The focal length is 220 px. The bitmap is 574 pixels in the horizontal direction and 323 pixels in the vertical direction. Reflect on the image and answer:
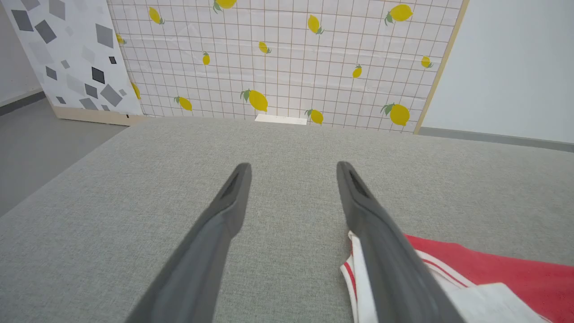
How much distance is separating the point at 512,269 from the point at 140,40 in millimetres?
1162

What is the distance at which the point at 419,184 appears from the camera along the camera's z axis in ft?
0.92

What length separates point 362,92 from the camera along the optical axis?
0.85m

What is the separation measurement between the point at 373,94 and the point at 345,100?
4.21 inches

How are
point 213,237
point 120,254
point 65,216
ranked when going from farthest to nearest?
point 65,216 > point 120,254 > point 213,237

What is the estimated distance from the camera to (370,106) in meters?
0.87

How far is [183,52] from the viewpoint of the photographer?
847mm

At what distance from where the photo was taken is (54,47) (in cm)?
89.6

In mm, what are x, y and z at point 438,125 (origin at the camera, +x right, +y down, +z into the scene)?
(745, -136, 1050)

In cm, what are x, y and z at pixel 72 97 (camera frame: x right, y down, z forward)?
(-107.6, -28.1, 104.5)

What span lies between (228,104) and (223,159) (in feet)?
2.28

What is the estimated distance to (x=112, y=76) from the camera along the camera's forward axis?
3.096 feet

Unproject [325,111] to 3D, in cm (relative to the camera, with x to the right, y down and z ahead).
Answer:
(16.3, -17.4, 91.2)

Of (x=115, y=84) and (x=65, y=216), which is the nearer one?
(x=65, y=216)

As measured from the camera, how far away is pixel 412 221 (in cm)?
23.0

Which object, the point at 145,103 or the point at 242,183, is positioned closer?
the point at 242,183

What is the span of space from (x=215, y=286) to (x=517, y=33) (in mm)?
1282

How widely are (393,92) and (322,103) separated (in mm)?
271

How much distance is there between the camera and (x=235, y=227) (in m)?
0.08

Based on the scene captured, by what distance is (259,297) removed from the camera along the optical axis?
171mm

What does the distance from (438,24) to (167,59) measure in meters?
1.00

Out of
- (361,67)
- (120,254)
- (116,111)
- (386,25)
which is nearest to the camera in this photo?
(120,254)

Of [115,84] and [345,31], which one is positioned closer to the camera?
[345,31]
